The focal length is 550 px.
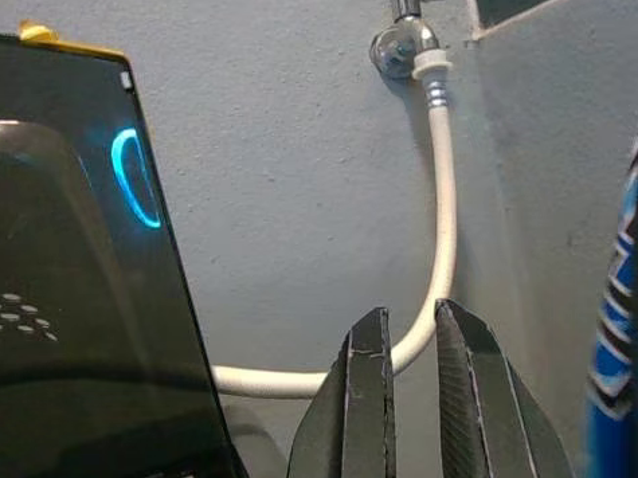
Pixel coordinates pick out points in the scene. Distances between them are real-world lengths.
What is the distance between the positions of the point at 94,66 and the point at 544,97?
42.9 cm

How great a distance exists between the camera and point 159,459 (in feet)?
1.214

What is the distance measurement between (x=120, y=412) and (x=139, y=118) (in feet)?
0.628

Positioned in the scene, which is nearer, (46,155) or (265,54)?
(46,155)

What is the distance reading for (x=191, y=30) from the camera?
53.1 cm

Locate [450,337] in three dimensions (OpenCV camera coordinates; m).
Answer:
(0.024, 0.018, 0.098)

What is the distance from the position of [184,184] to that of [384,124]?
22.5 centimetres

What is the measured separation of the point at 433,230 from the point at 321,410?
21.99 inches

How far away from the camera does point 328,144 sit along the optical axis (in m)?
0.583

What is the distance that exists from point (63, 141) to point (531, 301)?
1.731 feet

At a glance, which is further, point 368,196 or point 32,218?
point 368,196

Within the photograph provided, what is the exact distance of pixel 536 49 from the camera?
0.555 m

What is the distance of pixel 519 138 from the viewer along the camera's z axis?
1.982 ft

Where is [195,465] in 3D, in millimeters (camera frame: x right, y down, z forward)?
(-85, 156, 377)

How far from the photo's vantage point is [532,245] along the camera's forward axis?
0.623 metres

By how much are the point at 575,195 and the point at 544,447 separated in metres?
0.531

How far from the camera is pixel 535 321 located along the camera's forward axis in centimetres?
64.5

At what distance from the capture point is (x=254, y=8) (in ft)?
1.809

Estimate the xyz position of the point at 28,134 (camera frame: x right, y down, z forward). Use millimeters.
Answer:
(-172, -62, 334)

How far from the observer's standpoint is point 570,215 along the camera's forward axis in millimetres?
560

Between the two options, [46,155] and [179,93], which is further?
[179,93]
